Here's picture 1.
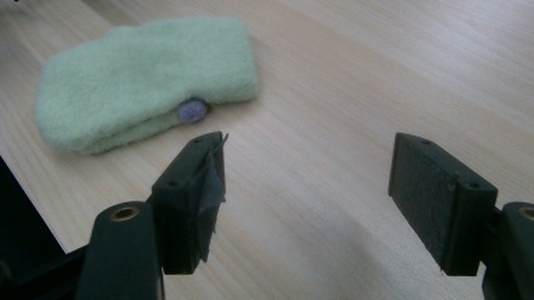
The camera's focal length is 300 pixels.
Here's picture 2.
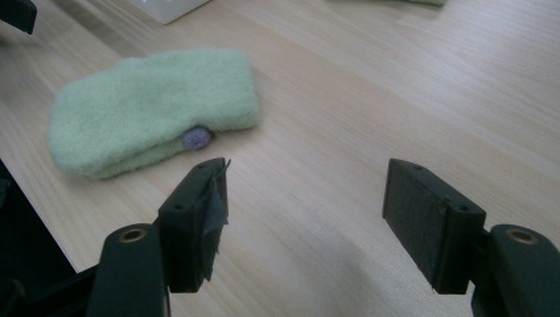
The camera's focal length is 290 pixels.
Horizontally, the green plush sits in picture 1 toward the left.
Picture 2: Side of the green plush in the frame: left.
